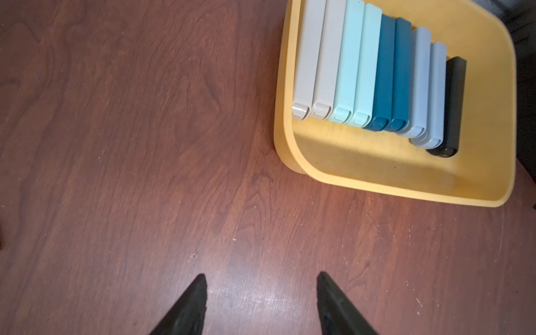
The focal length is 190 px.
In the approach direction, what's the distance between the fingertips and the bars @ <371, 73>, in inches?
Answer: approx. 7.9 in
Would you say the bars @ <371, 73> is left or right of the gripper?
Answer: right
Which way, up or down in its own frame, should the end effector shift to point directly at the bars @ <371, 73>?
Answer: up
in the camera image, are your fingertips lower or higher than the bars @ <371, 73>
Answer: lower
